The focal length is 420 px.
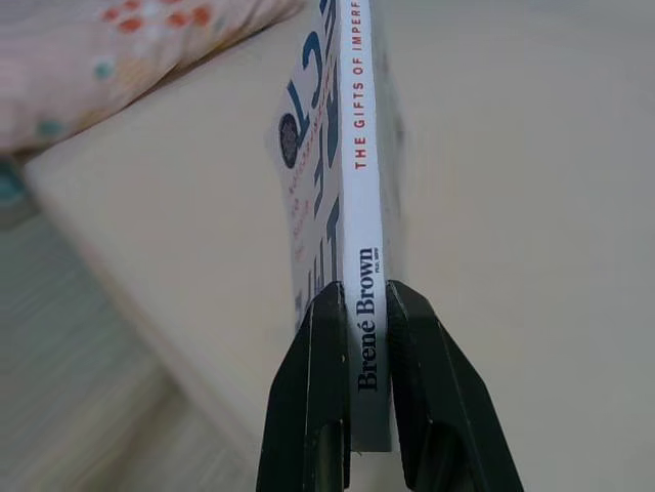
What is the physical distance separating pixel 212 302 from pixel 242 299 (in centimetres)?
2.9

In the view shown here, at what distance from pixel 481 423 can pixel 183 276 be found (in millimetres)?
383

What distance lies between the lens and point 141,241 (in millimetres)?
452

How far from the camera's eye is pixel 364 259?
0.331 ft

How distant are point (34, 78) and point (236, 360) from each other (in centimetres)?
54.7

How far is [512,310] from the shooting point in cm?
34.3

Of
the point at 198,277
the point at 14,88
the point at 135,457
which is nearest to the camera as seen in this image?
the point at 198,277

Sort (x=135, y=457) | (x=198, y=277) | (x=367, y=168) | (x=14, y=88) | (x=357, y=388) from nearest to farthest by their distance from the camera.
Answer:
(x=357, y=388), (x=367, y=168), (x=198, y=277), (x=14, y=88), (x=135, y=457)

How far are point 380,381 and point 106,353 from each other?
98.8cm

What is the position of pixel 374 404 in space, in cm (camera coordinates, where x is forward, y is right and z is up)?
(8.7, 1.0, -3.5)

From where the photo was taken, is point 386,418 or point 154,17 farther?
point 154,17

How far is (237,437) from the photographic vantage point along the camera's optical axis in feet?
1.07

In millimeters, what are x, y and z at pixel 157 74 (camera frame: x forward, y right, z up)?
(683, -282, 279)

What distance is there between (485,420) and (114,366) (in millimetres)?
990

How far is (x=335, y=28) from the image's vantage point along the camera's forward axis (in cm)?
14.5

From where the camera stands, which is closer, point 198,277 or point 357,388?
point 357,388

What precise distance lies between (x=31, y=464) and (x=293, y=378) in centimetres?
104.6

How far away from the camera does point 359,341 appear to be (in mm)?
92

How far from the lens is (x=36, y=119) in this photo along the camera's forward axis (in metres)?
0.60

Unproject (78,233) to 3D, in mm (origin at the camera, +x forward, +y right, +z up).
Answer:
(488, -295, 10)

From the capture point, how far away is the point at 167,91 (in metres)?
0.68

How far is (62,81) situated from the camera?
2.016ft

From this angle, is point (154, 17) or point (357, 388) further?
point (154, 17)
